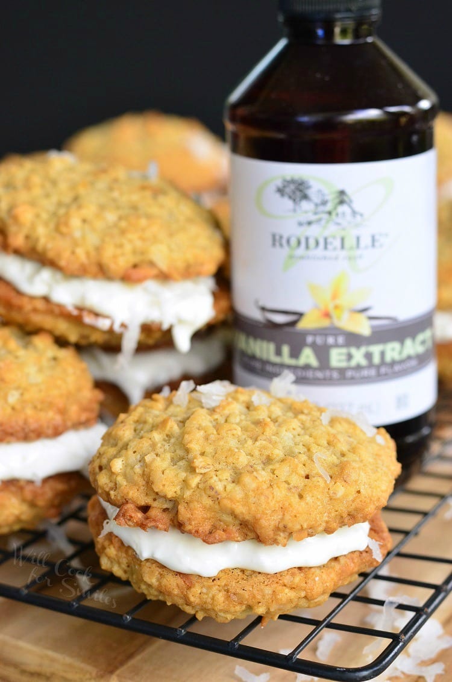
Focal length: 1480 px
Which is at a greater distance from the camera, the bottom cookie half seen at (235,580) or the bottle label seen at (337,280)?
the bottle label

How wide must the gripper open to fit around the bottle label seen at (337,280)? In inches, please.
2.5 inches

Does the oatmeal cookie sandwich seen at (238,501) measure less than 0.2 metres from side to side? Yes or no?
yes

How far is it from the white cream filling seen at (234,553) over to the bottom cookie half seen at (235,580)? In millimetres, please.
7 millimetres

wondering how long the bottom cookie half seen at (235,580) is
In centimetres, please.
7.0 centimetres

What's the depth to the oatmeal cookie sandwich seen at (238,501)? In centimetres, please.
36.3 centimetres

